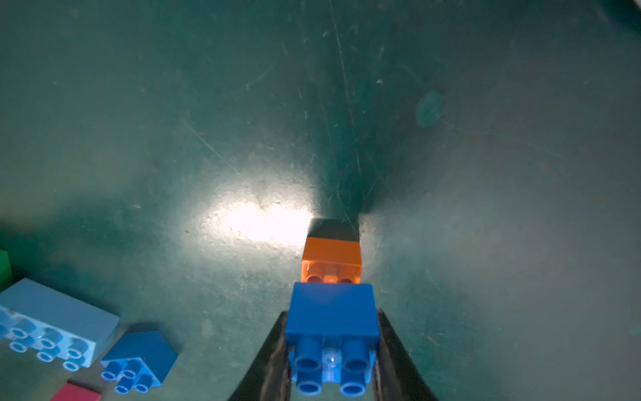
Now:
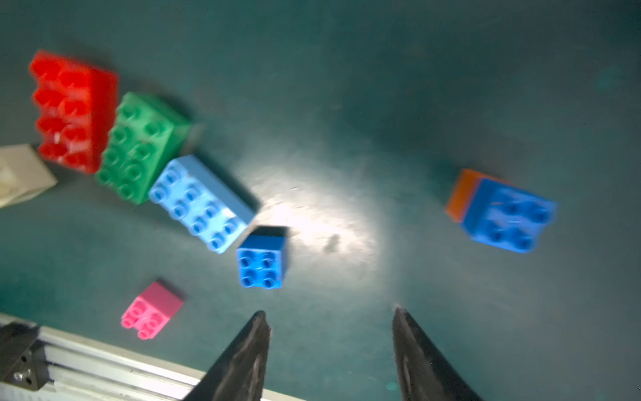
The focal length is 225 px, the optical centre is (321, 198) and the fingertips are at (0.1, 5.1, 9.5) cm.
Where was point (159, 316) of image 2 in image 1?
out of view
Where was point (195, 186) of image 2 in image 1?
[25, 318]
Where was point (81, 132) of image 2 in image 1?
out of view
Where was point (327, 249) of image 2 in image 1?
[202, 331]
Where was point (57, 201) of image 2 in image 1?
out of view
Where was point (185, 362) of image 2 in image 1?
out of view
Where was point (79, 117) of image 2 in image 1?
out of view
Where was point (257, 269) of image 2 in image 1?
[127, 377]
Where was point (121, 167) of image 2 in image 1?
out of view
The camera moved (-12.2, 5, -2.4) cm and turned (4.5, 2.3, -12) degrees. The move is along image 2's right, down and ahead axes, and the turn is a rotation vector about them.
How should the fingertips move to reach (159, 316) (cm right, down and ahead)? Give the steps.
Same point in image 1: out of view, so can't triangulate
Depth ≈ 19.7 cm
Right of the camera ≈ -14.3 cm
Down from the camera ≈ 9.6 cm
From the fingertips = (right, down, depth) − fingertips = (-14.3, 9.6, 19.7) − (0.1, 5.1, 9.5) = (-14.4, 4.5, 10.2) cm
Is that point where the fingertips would close? no
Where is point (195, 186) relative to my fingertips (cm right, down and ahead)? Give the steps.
Same point in image 1: (25, 318)
Lens distortion: small
With the camera's turn undone = (25, 318) rotated by (-4.5, -2.3, 12) degrees = (-36, 277)
Parallax in x = -36 − 195 = -231 px
Pixels from centre = -36 − 321 = -357 px
Depth = (focal length × move right − pixels from centre × move ahead) ÷ parallax = (225 × (-12.2) − (-357) × (-2.4)) ÷ (-231) = (-2745 − 856.8) ÷ (-231) = -3601.8 ÷ (-231) = 15.6 cm
Right of the camera = (x − centre x) × depth ÷ focal length = (195 − 321) × 15.6 ÷ 225 = -8.7 cm
Down from the camera = (y − centre y) × depth ÷ focal length = (186 − 198) × 15.6 ÷ 225 = -0.8 cm
From the fingertips = (right, down, depth) − fingertips = (-8.7, -0.8, 15.6) − (0.1, 5.1, 9.5) = (-8.8, -5.9, 6.1) cm
Is that point where the fingertips would close? no
